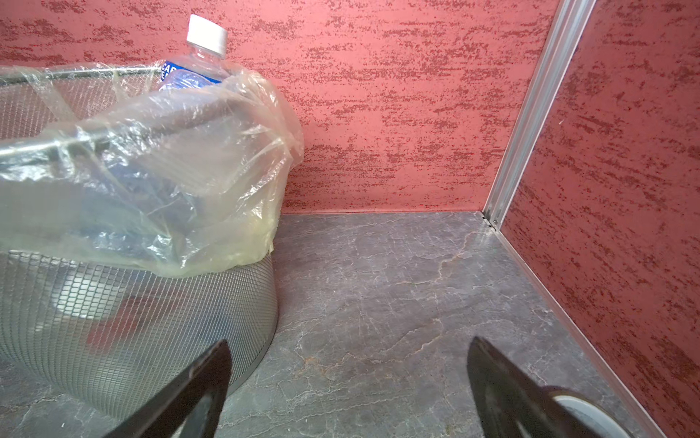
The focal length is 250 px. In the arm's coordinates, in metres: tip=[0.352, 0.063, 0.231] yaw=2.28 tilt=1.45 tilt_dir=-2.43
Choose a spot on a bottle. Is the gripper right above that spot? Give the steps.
Bottle: at (207, 35)
Spot straight below the gripper: below the image
Gap right in the image ≈ -0.117 m
Gap up in the image ≈ 0.210 m
Image right, in the arm's axes = (cos(yaw), sin(yaw)) = (cos(2.28), sin(2.28)) = (-0.651, 0.759)
Image up, in the arm's axes = (-sin(yaw), cos(yaw)) = (-0.759, -0.651)
Move = gap right · image right + gap up · image up = -0.117 · (-0.651, 0.759) + 0.210 · (-0.759, -0.651) = (-0.083, -0.226) m
Goal = tip + move = (0.352, 0.063) + (-0.083, -0.226) = (0.269, -0.163) m
Length of the move = √((-0.083)² + (-0.226)²) = 0.241 m
Lined up (within 0.02 m)? 0.241 ≥ 0.02, so no
